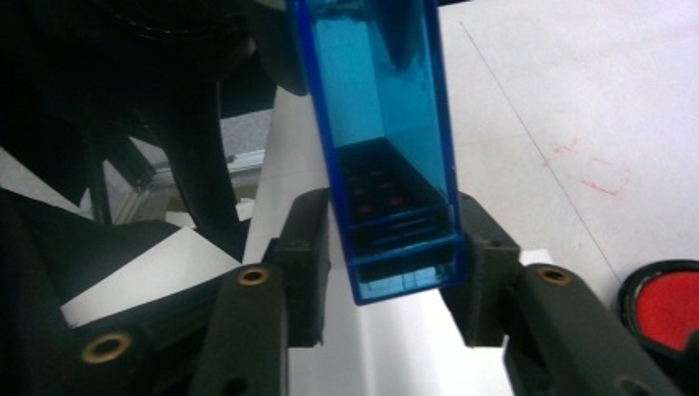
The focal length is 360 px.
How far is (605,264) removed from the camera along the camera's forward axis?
17.6 centimetres

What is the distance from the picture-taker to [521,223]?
0.20 m

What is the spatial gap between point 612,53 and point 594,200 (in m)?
0.17

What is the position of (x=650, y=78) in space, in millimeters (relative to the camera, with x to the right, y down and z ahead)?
(222, -88, 262)

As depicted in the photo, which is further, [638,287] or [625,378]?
[638,287]

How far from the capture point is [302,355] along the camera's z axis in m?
0.18

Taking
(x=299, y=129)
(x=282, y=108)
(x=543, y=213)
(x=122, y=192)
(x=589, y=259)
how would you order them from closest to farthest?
(x=589, y=259), (x=543, y=213), (x=299, y=129), (x=282, y=108), (x=122, y=192)

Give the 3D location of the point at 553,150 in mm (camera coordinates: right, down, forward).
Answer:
(133, -30, 233)

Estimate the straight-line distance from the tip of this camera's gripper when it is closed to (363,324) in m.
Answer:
0.09

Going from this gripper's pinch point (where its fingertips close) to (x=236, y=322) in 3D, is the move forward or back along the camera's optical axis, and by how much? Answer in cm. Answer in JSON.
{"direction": "back", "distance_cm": 5.8}

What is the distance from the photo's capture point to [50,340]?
0.578 ft

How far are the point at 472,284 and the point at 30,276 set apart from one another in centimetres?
24.1

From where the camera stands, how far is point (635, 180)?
0.673ft

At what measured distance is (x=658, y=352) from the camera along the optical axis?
6.0 centimetres

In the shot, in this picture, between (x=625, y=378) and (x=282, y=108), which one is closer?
(x=625, y=378)

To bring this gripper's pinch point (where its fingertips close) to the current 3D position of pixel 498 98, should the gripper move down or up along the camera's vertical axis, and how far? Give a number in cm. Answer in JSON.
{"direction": "up", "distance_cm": 8.5}

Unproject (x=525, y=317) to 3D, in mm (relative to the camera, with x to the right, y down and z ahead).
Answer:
(32, 22, 64)

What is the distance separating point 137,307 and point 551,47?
0.38m

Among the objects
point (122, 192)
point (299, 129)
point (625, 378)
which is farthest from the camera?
point (122, 192)

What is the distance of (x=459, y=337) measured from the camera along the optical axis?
0.17 metres

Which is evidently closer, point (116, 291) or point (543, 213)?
point (543, 213)

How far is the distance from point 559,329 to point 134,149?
142.9 cm

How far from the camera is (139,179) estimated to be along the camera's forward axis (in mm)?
1293

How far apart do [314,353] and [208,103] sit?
0.29 metres

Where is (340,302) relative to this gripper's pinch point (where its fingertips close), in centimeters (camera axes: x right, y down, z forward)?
(-1.3, 4.9, 7.8)

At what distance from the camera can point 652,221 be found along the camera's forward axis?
0.611 ft

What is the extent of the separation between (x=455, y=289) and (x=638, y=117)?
24.3cm
